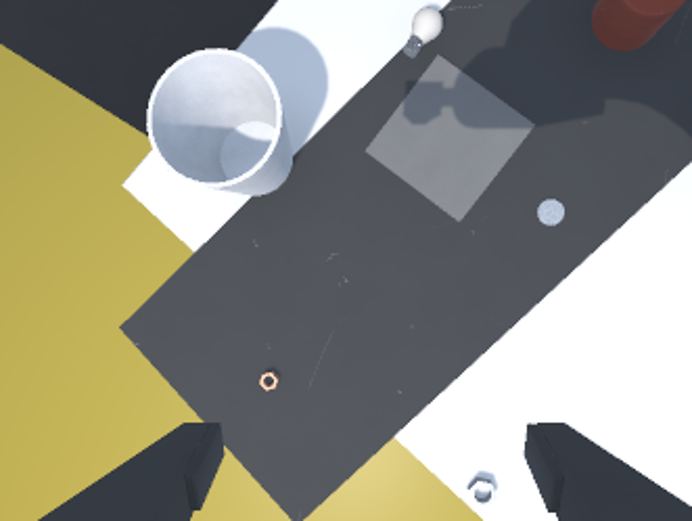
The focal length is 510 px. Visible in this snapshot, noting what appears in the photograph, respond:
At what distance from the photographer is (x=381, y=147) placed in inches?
16.13

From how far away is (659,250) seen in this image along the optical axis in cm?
38.1

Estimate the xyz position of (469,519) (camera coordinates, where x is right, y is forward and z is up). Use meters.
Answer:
(0.263, 1.023, -0.550)

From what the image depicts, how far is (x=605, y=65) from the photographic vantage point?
0.396 m

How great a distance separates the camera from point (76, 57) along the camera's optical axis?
74.8cm

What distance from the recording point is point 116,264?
45.74 inches

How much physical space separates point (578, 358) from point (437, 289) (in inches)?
4.73

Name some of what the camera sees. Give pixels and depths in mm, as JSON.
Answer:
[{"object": "nut", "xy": [481, 501], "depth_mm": 376}, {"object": "cup", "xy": [220, 124], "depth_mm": 409}, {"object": "tile", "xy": [450, 139], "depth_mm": 403}, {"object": "coin", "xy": [550, 212], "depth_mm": 390}, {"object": "bulb", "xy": [423, 30], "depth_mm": 396}]

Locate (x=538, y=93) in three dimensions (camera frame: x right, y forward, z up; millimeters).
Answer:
(151, 401, 129)

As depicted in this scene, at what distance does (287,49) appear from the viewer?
429 mm

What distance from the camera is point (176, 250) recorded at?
3.763ft

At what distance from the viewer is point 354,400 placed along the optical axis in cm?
39.9
